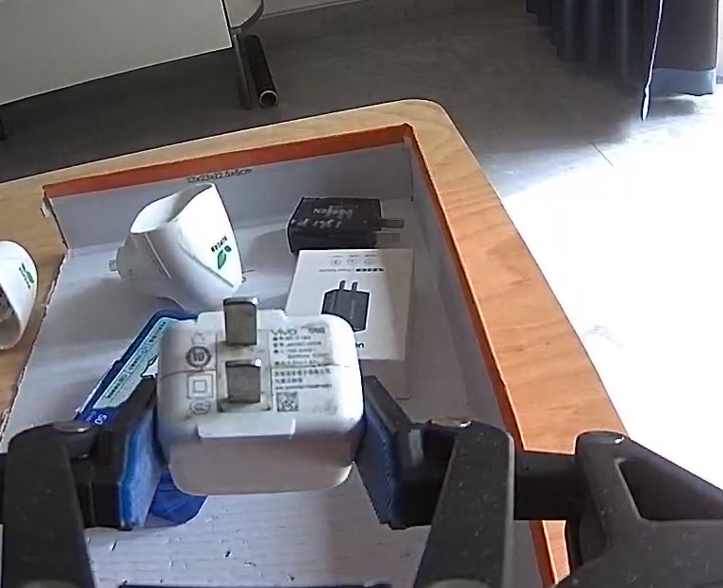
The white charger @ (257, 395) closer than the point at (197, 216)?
Yes

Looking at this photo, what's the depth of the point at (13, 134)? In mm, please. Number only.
1462

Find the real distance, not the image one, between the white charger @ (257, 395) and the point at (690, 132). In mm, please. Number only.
1247

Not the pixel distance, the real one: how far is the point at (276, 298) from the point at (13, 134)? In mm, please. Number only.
1390

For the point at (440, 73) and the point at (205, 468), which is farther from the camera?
point at (440, 73)

